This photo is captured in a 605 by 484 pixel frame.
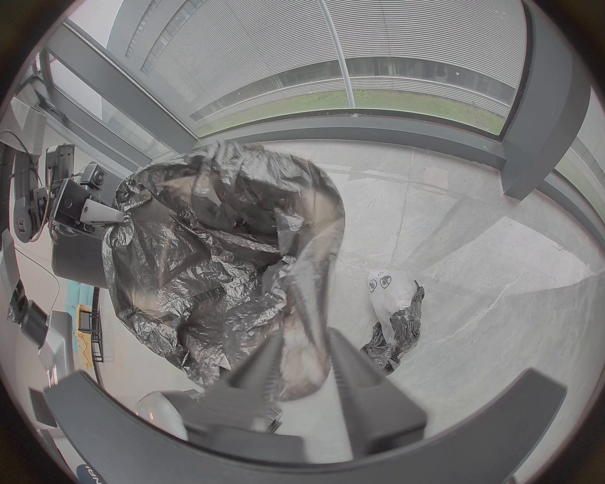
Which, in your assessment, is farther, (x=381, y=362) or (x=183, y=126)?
(x=183, y=126)

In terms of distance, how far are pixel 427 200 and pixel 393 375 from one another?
367mm

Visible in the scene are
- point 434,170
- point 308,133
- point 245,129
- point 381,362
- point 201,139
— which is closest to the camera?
point 381,362

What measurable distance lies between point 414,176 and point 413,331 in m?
0.341

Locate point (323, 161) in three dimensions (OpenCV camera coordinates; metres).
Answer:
(0.063, -0.234, 0.443)

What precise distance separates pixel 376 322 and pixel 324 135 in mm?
523

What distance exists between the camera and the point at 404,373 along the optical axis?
22.3 centimetres

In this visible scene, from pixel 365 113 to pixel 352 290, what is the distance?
0.484 metres

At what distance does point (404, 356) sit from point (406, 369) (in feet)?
0.089

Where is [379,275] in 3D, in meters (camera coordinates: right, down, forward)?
(0.137, 0.059, 0.268)

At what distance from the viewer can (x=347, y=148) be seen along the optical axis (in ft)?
1.395

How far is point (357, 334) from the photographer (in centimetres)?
28.4

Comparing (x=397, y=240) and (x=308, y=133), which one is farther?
(x=308, y=133)

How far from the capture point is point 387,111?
1.150 ft

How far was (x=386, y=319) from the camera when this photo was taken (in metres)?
0.228

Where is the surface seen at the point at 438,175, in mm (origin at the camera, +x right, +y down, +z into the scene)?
(332, -162, 306)

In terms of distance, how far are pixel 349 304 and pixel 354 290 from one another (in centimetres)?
3.1

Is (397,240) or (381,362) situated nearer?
(381,362)

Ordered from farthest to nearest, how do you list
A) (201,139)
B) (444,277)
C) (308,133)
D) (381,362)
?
1. (201,139)
2. (308,133)
3. (444,277)
4. (381,362)

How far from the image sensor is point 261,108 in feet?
1.675

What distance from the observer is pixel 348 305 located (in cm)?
31.0

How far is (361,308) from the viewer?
0.298 meters

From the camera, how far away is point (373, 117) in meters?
0.371
